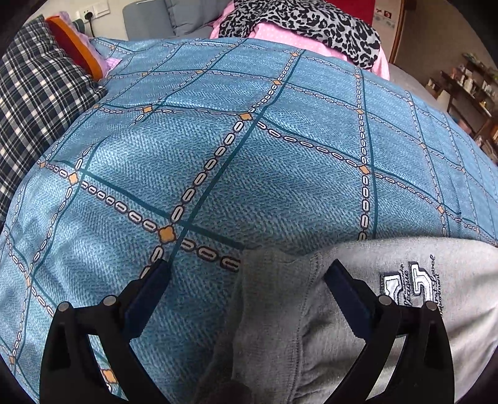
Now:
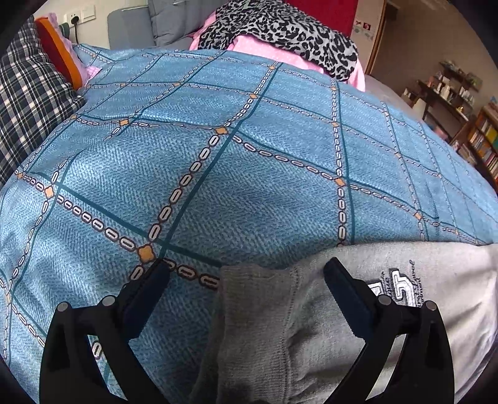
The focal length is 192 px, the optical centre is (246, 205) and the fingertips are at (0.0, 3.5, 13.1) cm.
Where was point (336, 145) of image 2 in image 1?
[361, 132]
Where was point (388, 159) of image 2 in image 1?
[413, 150]
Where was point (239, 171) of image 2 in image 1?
[263, 156]
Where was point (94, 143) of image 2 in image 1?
[118, 130]
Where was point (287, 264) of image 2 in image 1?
[309, 250]
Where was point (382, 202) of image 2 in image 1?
[405, 193]
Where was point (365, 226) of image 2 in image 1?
[388, 215]
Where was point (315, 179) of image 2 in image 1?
[340, 166]
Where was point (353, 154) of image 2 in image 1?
[378, 143]
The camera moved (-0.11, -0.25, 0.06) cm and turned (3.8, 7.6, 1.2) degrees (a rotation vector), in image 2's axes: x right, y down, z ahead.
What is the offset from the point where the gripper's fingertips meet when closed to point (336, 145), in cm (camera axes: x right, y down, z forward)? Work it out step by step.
Same point in image 1: (361, 132)
Lens distortion: too large to triangulate
Estimated depth ≈ 22.1 cm
Right of the camera ≈ 11.7 cm
Down from the camera ≈ -7.8 cm
From the fingertips = (right, down, depth) − fingertips = (11.7, -7.8, 22.1) − (0.0, 3.5, 13.1) = (11.7, -11.3, 9.0) cm
Would the fingertips close on that exact spot? no
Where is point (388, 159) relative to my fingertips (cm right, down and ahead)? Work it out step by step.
Same point in image 1: (413, 150)
Lens distortion: too large to triangulate
Estimated depth ≈ 22.9 cm
Right of the camera ≈ 21.8 cm
Down from the camera ≈ -7.0 cm
From the fingertips = (right, down, depth) − fingertips = (21.8, -7.0, 22.9) − (0.0, 3.5, 13.1) = (21.8, -10.5, 9.8) cm
Would the fingertips close on that exact spot? no
